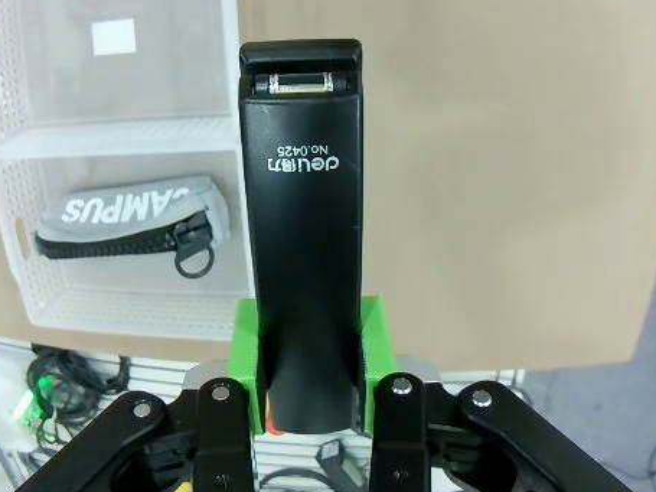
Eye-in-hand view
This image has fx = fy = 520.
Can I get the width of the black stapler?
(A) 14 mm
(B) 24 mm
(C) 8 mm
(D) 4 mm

(B) 24 mm

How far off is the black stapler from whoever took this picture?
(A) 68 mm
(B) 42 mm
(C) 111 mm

(C) 111 mm

